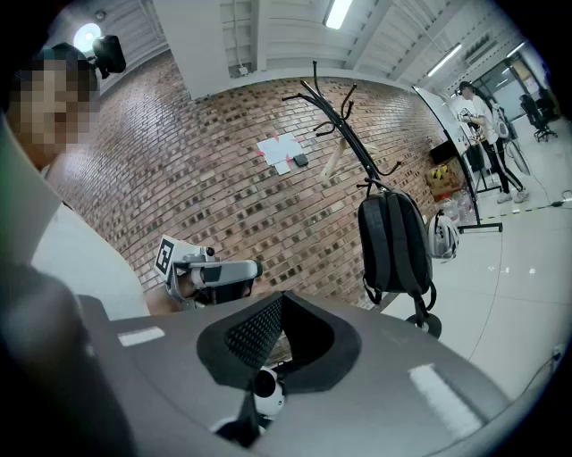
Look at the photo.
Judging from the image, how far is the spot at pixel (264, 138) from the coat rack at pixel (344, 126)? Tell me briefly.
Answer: ~0.617 m
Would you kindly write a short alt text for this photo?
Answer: Fisheye view from a gripper of an indoor workspace with two people and a bag hanging on a stand.
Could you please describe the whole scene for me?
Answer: This is a wide, fisheye view of a bright indoor space with a brick-patterned wall, a white beamed ceiling and a shiny pale floor. A dark stand with hooks holds a bag near the middle, and a person with a blurred face is close to the camera on the left. Another person stands in the background on the right, and dark grey gripper parts fill the bottom of the view.
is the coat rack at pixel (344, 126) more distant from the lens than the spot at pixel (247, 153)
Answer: No.
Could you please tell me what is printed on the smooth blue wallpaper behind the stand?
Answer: It isn't blue wallpaper; the wall is brick-patterned.
